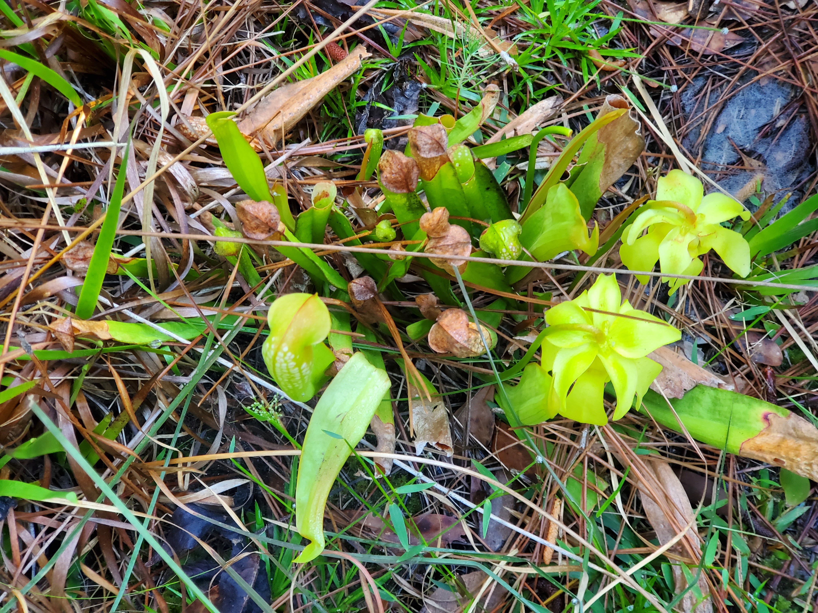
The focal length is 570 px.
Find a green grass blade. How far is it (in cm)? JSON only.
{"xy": [102, 248], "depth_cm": 24.9}
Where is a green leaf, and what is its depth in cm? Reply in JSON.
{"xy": [331, 451], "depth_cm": 24.1}
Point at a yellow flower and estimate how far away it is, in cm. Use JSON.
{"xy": [601, 351], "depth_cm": 24.1}
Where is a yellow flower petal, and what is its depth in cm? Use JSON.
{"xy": [640, 334], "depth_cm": 23.8}
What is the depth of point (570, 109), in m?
0.37
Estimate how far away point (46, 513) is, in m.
0.28
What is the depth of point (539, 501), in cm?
31.6
